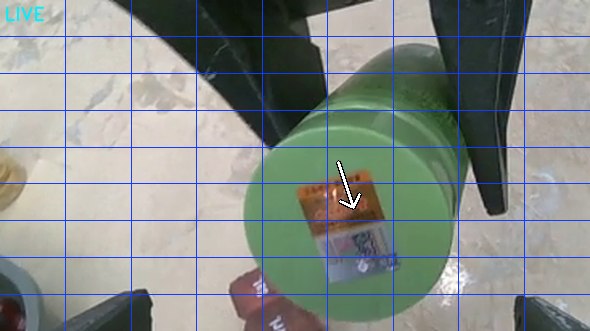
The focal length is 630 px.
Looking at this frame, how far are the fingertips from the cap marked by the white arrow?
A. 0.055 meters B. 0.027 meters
B

